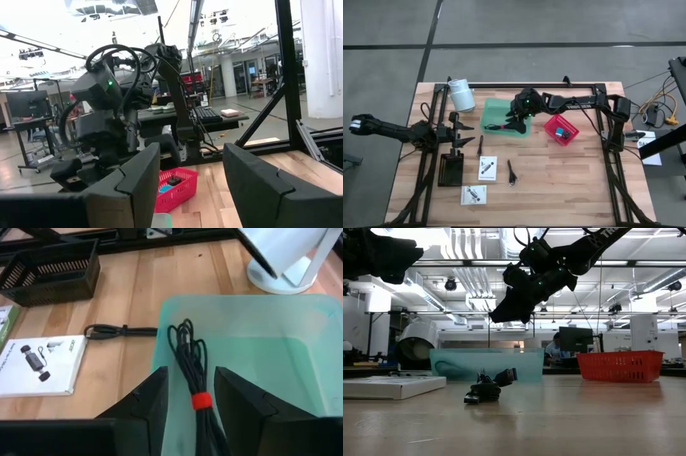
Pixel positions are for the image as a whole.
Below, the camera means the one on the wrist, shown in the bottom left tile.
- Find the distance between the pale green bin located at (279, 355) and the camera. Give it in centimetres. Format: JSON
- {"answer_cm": 25.6}
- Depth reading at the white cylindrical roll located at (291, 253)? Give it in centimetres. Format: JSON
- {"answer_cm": 24.8}
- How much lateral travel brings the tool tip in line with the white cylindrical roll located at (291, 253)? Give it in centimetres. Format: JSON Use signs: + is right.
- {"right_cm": 12.9}
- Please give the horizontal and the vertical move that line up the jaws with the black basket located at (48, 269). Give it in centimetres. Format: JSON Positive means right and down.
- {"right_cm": -25.9, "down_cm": -4.6}
